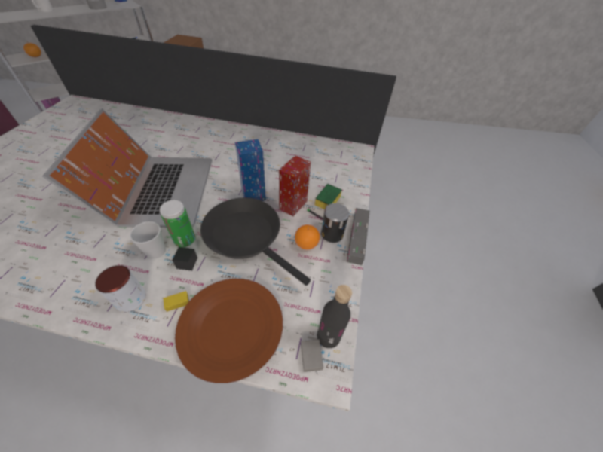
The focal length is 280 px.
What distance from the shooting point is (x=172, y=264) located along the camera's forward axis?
0.812 m

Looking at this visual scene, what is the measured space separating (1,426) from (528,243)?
282.0cm

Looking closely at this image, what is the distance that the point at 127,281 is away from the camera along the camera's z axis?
65.2cm

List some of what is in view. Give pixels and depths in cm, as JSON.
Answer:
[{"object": "can", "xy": [120, 288], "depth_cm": 64.2}, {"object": "laptop", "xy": [126, 175], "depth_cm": 96.8}, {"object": "plate", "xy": [228, 331], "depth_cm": 69.2}, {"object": "box", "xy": [358, 236], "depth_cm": 86.4}]

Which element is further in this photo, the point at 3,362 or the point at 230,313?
the point at 3,362

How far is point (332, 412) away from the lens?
117.7 cm

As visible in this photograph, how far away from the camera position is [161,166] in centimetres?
107.3

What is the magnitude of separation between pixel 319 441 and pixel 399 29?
2.811 metres

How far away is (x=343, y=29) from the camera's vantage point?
2.328m

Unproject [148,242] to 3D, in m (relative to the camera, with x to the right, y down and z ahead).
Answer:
(-0.407, 0.045, 0.753)

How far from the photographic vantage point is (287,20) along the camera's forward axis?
7.616 ft

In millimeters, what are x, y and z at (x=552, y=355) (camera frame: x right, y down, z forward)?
(1224, 633, 1376)

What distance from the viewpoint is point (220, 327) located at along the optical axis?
697 millimetres

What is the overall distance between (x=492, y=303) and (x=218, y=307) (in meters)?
1.513

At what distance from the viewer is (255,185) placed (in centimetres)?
93.3

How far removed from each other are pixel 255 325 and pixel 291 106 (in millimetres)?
916

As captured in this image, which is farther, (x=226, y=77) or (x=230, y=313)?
(x=226, y=77)

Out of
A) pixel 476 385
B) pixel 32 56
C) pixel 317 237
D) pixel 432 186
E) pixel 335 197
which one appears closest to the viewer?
pixel 317 237
